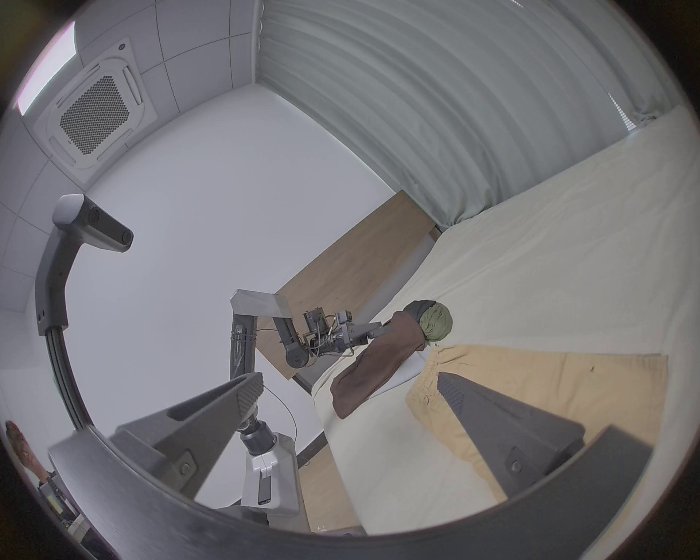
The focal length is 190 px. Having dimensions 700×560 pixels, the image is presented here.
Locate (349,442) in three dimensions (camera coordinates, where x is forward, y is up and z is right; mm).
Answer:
(418, -444, -1)

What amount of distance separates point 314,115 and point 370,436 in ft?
6.893

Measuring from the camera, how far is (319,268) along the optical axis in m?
1.101

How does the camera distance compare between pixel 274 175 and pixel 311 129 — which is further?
pixel 311 129

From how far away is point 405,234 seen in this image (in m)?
1.315

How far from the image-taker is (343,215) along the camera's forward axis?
50.21 inches

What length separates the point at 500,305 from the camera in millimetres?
419

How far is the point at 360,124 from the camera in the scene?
1185mm

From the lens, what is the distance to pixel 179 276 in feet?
2.872

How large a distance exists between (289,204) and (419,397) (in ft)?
4.074

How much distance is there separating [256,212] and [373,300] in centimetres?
93.5

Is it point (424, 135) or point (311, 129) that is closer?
point (424, 135)

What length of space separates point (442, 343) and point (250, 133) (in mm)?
1862

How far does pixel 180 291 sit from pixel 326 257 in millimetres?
902

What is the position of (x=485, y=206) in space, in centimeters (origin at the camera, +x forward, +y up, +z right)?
(101.5, 47.9, 88.4)

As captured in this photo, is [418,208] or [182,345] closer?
[182,345]

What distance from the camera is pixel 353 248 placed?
1.185 meters

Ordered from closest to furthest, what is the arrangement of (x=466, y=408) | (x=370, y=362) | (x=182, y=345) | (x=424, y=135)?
(x=466, y=408)
(x=370, y=362)
(x=182, y=345)
(x=424, y=135)

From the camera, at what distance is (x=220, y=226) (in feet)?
3.308

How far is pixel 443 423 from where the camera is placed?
0.264 metres

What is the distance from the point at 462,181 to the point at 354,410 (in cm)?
138.0

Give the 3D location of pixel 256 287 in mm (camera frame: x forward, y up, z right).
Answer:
(1013, -40, -531)

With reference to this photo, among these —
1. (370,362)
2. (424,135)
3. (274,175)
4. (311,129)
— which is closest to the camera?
(370,362)
